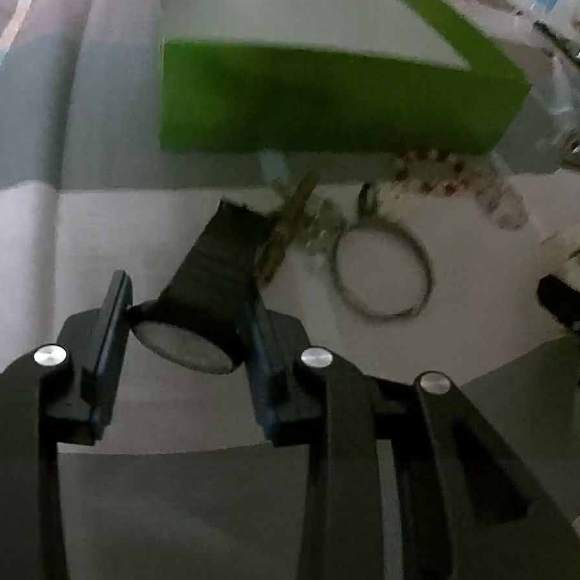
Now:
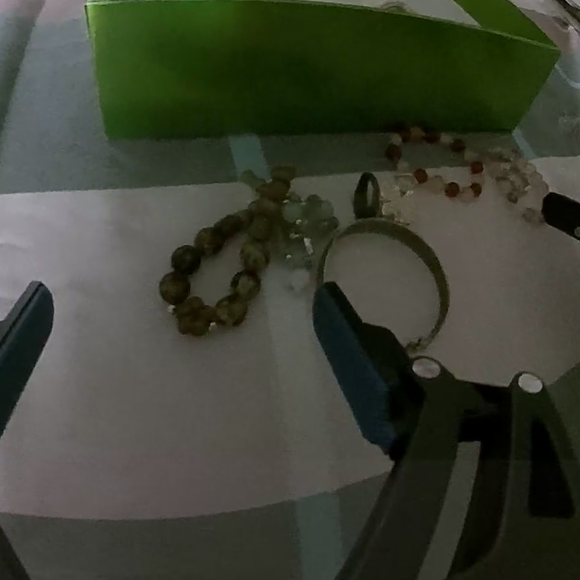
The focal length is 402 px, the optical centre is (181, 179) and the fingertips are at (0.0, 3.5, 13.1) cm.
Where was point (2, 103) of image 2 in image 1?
[62, 113]
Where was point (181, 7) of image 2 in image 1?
[231, 49]
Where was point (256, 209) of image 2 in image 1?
[284, 208]
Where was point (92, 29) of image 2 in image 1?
[158, 63]
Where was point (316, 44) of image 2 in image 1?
[333, 83]
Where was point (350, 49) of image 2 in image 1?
[359, 88]
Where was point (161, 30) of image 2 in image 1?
[214, 66]
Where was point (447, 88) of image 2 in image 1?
[436, 117]
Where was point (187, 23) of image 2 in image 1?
[234, 62]
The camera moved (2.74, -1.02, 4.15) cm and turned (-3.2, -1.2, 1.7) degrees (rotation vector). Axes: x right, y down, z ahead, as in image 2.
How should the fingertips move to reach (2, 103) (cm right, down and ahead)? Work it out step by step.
In image 1: (62, 113)
Lens distortion: too large to triangulate
Depth ≈ 20.8 cm
Right of the camera ≈ -10.1 cm
Down from the camera ≈ -4.3 cm
Offset = (right, down, depth) - fingertips = (-10.1, -4.3, 20.8) - (0.0, 3.5, 13.1) = (-10.1, -7.8, 7.7) cm
Would closing now pinch that exact spot? no
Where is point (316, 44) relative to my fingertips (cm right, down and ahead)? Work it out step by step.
In image 1: (333, 83)
Lens distortion: too large to triangulate
Depth ≈ 15.4 cm
Right of the camera ≈ 5.6 cm
Down from the camera ≈ -5.6 cm
Offset = (right, down, depth) - fingertips = (5.6, -5.6, 15.4) - (0.0, 3.5, 13.1) = (5.6, -9.1, 2.3) cm
Would closing now pinch that exact spot? no
